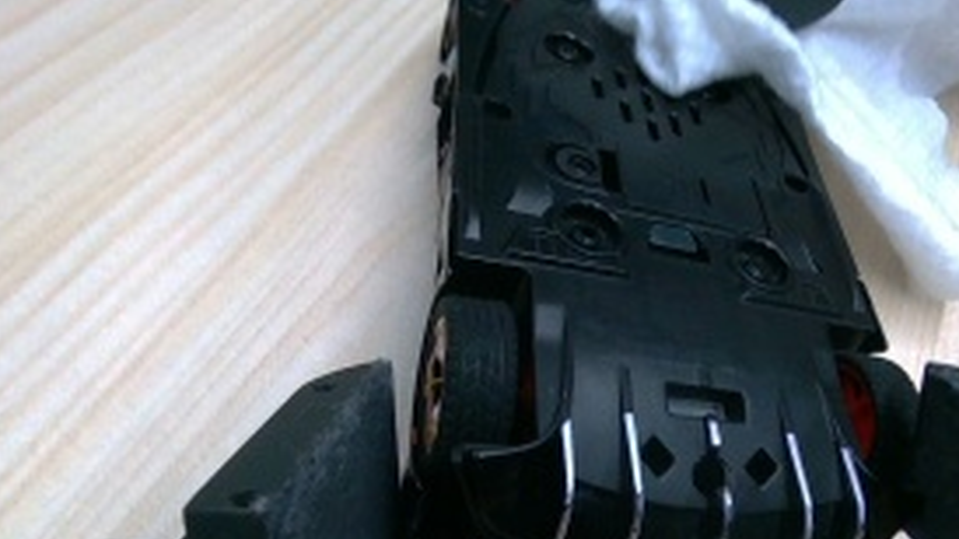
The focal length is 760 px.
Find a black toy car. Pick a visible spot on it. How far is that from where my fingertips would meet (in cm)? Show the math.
Where the fingertips would meet: at (652, 411), depth ≈ 11.4 cm
Black toy car: at (645, 498), depth ≈ 7.6 cm
Ahead = object depth - fingertip depth = 7.6 - 11.4 = -3.8 cm
Right of the fingertips ≈ -0.4 cm
Down from the fingertips ≈ 0.6 cm
Distance = √(ahead² + right² + down²) = √((-3.8)² + (-0.4)² + 0.6²) = 3.9 cm
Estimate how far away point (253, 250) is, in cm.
14.4
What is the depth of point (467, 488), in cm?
7.9
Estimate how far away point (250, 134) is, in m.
0.160
